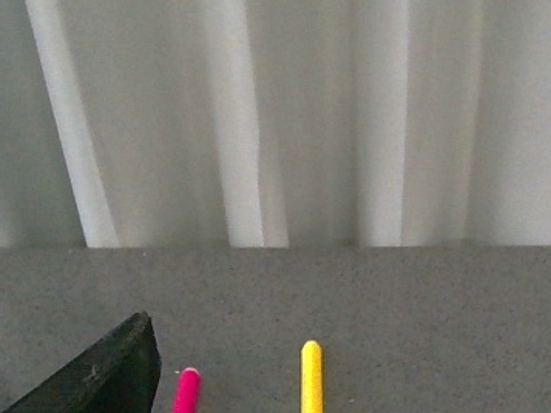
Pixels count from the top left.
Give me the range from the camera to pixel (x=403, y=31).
53.0 centimeters.

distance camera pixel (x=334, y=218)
69.6 centimeters.

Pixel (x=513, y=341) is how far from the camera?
50.6 centimeters.

